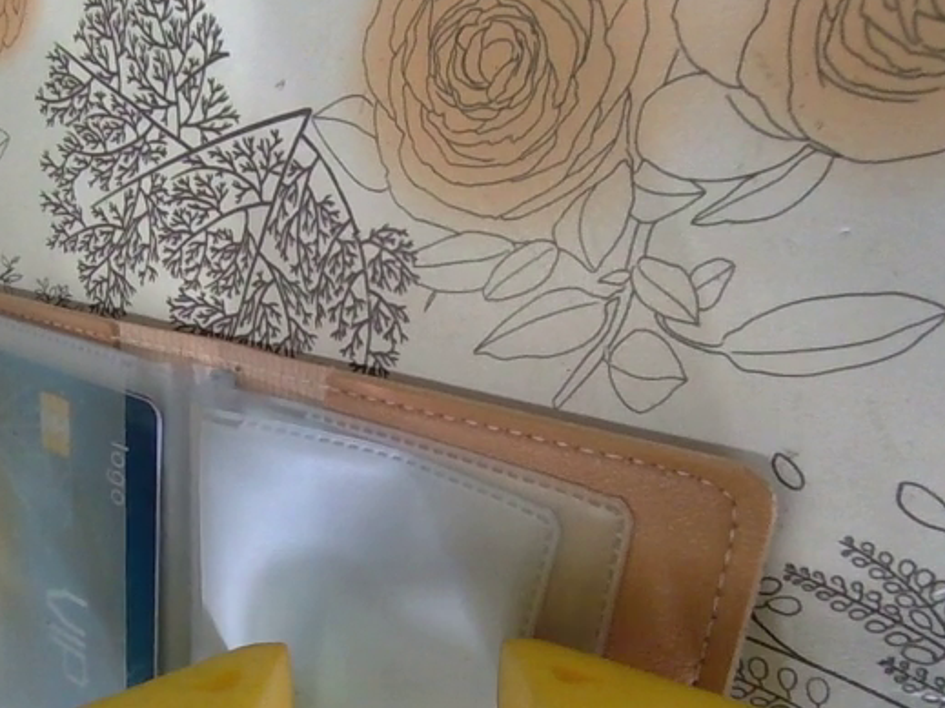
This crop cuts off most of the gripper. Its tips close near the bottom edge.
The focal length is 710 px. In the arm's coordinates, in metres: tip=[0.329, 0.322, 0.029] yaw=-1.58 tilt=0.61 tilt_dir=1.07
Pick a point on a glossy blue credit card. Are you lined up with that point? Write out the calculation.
Glossy blue credit card: at (64, 446)
Where the gripper would land if it went straight down: (437, 639)
Offset right in the picture: about -0.071 m
Offset up in the picture: about 0.022 m
Picture right, in the arm's axes = (cos(yaw), sin(yaw)) = (cos(-1.58), sin(-1.58)) = (-0.009, -1.000)
Picture up, in the arm's axes = (-sin(yaw), cos(yaw)) = (1.000, -0.009)
Move = offset right * picture right + offset up * picture up = -0.071 * (-0.009, -1.000) + 0.022 * (1.000, -0.009) = (0.023, 0.071) m
New position = tip + move = (0.329, 0.322) + (0.023, 0.071) = (0.352, 0.393) m
Distance to move = sqrt(0.023^2 + 0.071^2) = 0.075 m
Lined up (within 0.02 m)? 0.075 >= 0.02, so no
